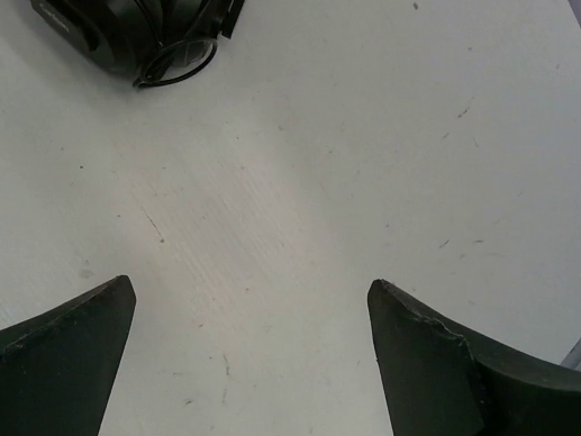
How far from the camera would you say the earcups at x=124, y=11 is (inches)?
Estimated at 9.9 in.
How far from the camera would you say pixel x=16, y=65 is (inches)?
Estimated at 11.2 in.
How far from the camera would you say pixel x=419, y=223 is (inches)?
Estimated at 16.0 in.
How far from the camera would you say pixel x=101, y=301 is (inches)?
Estimated at 4.7 in.
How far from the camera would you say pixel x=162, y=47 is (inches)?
Estimated at 10.7 in.
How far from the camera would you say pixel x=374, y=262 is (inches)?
Estimated at 15.0 in.
